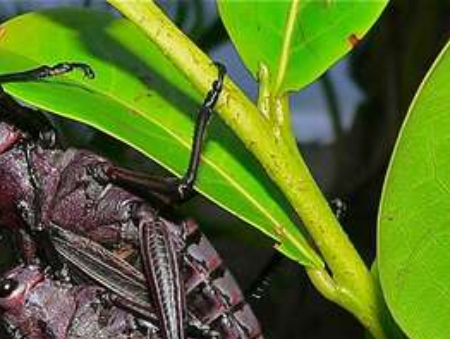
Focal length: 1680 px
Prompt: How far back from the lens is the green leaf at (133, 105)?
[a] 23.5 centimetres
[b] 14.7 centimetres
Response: [a]

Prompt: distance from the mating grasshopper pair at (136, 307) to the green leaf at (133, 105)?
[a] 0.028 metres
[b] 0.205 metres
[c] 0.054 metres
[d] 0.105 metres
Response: [c]

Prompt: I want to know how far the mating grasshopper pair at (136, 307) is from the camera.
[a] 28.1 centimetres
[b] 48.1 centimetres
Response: [a]

